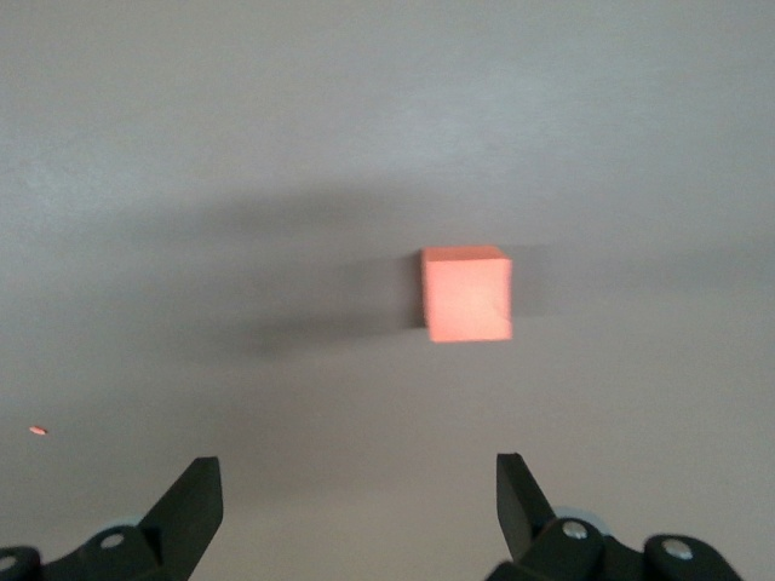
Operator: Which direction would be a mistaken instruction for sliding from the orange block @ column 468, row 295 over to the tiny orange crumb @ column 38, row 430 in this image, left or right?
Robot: right
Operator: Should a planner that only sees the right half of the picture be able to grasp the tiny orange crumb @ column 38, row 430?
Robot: no
